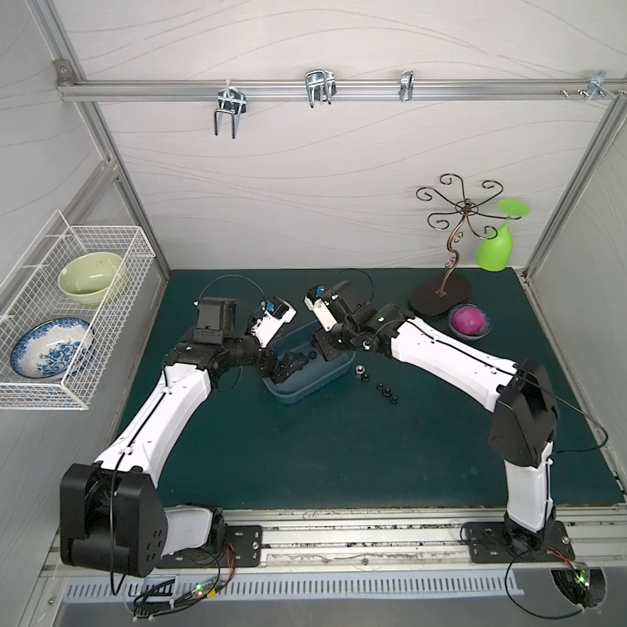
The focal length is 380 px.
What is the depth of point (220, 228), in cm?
113.7
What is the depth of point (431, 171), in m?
0.998
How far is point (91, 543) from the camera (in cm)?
42.2
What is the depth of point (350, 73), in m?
0.809
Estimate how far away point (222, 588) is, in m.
0.706
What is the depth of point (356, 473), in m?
0.843
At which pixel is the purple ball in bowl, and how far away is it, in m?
(470, 322), 1.022 m
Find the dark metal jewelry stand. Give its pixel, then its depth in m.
(434, 300), 1.159 m
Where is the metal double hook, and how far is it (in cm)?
(231, 100), 79.7 cm
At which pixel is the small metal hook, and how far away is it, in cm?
(406, 90), 79.2 cm
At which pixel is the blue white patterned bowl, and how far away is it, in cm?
(50, 349), 65.4 cm
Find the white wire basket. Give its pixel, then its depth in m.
(48, 336), 0.648 m
